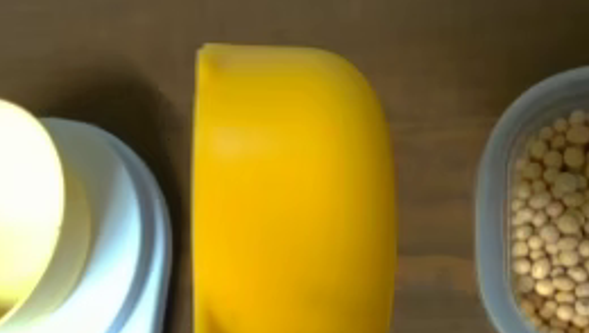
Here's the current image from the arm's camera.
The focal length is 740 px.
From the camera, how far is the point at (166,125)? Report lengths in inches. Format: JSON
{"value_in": 16.0}

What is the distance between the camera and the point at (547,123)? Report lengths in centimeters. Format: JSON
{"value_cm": 29.6}

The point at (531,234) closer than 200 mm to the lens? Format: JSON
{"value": false}

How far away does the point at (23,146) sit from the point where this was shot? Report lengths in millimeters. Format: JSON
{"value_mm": 345}

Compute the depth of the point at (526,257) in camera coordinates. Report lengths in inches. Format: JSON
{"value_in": 11.2}

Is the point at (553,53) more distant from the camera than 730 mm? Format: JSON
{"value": false}

